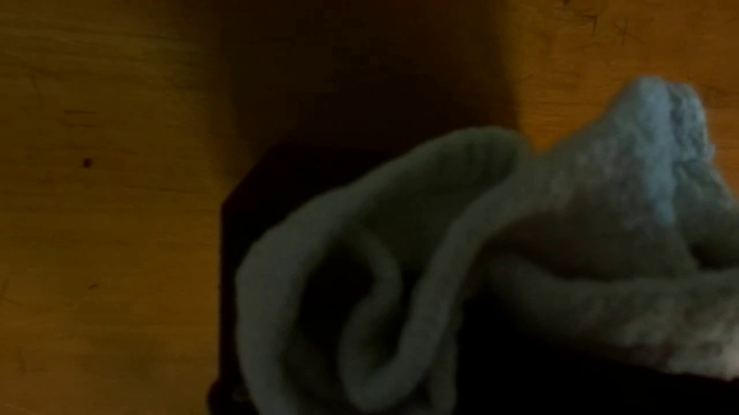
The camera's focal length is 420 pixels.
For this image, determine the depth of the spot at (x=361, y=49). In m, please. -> 0.207 m
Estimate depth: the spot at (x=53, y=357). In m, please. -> 0.227 m
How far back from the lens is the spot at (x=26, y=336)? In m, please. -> 0.222 m
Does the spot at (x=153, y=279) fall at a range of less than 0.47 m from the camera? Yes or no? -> yes
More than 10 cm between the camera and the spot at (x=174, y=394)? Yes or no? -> yes
